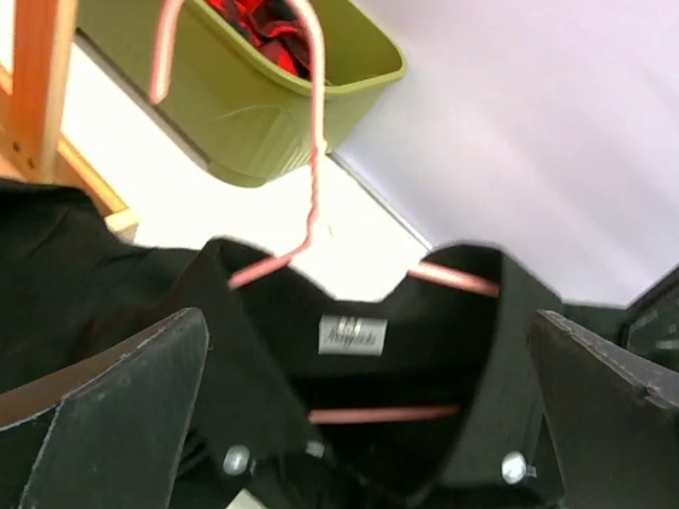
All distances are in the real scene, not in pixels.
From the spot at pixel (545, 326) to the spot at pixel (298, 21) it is sixty-six centimetres.
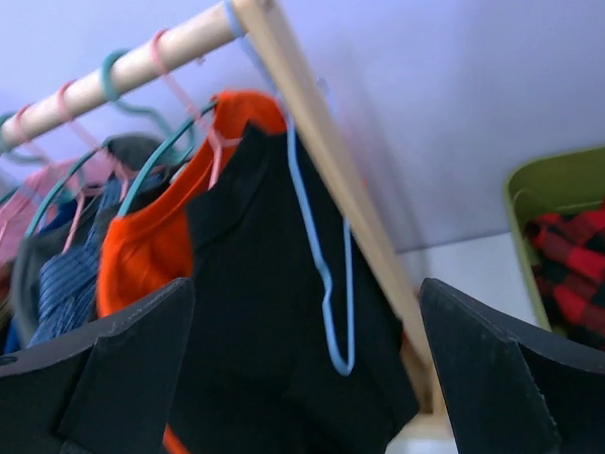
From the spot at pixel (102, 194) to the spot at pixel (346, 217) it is thirty centimetres.
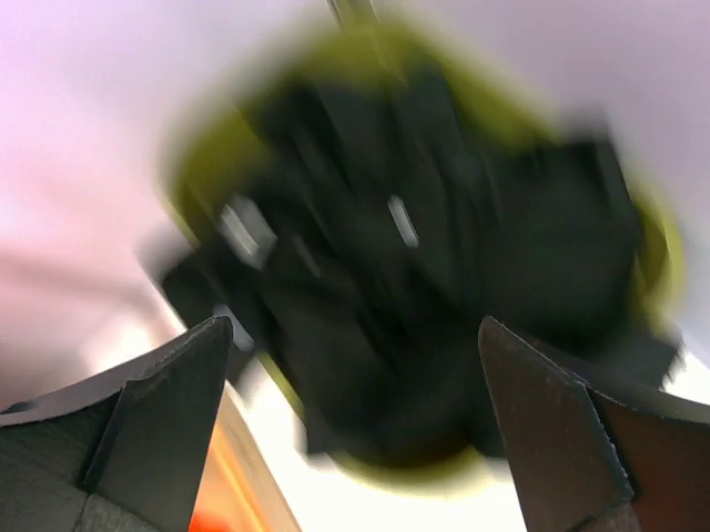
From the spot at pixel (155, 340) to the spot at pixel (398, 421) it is forty centimetres.
